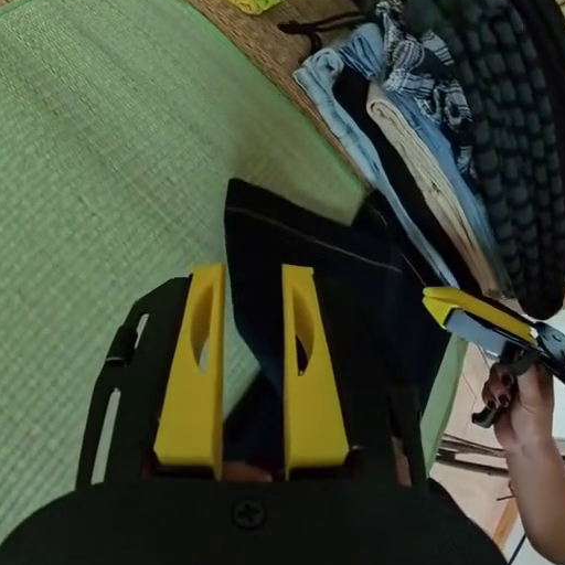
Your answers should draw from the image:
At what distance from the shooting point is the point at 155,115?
270mm

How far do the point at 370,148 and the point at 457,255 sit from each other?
214 mm

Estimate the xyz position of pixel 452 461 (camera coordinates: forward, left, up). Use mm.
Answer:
(1310, -891, -903)

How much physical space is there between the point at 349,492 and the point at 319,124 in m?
0.432

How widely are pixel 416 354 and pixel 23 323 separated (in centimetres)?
45.4

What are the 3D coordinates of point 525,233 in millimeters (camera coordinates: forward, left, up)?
(328, -313, 61)

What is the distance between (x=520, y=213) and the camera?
12.24 inches

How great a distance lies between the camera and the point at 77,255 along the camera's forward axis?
0.221 meters

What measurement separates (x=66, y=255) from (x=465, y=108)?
401 mm

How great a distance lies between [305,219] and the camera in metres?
0.344

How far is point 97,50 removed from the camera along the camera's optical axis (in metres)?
0.238

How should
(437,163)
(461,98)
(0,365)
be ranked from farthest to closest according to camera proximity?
1. (437,163)
2. (461,98)
3. (0,365)

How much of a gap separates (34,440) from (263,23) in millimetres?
590

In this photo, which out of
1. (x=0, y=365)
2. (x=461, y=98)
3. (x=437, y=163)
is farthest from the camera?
(x=437, y=163)

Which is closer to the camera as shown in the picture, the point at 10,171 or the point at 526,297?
the point at 10,171

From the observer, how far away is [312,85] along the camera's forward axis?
0.374 meters

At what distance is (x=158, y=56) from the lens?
0.277 m

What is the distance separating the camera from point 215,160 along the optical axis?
0.991ft

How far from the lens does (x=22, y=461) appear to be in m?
0.172

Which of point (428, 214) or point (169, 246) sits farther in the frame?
point (428, 214)

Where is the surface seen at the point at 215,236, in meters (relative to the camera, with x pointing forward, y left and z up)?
(0.293, 0.064, 0.044)

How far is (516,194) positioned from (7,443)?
1.848 ft
